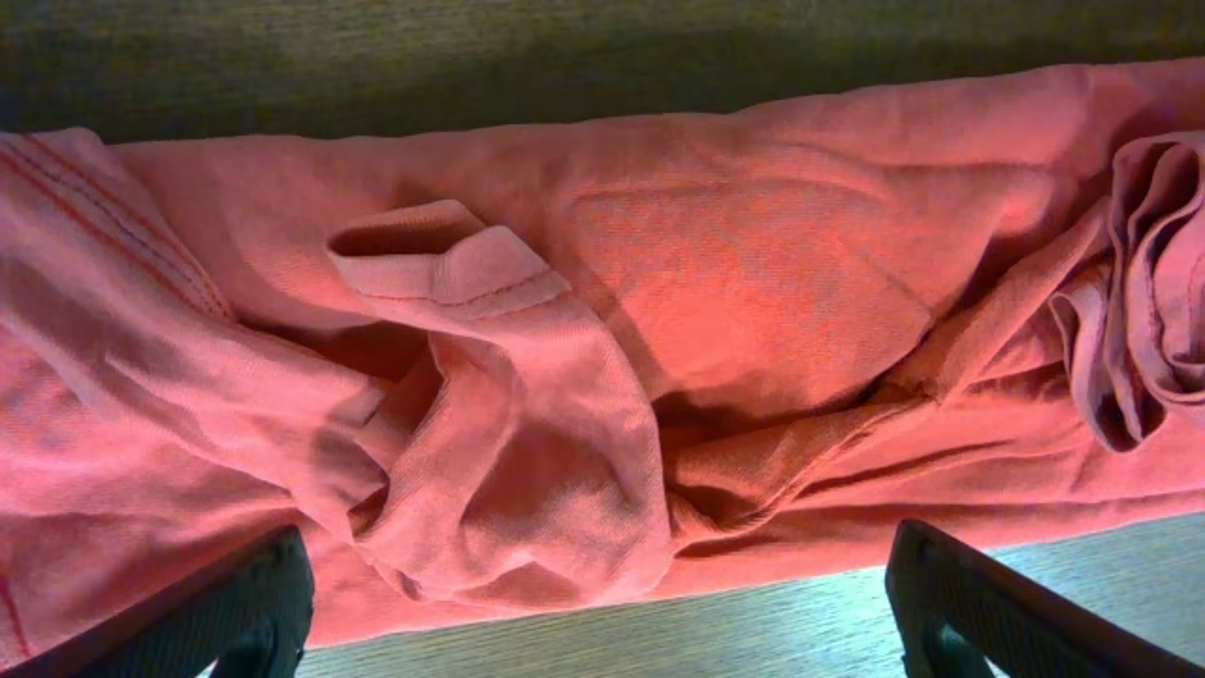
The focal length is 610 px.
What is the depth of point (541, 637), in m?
0.200
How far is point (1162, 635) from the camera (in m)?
0.248
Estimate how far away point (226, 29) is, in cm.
14.9
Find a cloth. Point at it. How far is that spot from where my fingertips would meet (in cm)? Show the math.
Where the fingertips would meet: pixel (597, 556), depth ≈ 9.5 cm
Cloth: pixel (595, 358), depth ≈ 13.7 cm
Forward = object depth - fingertip depth = 13.7 - 9.5 = 4.2 cm
Right of the fingertips ≈ -0.1 cm
Down from the fingertips ≈ -2.9 cm
Total distance = sqrt(forward^2 + right^2 + down^2) = sqrt(4.2^2 + (-0.1)^2 + (-2.9)^2) = 5.1 cm
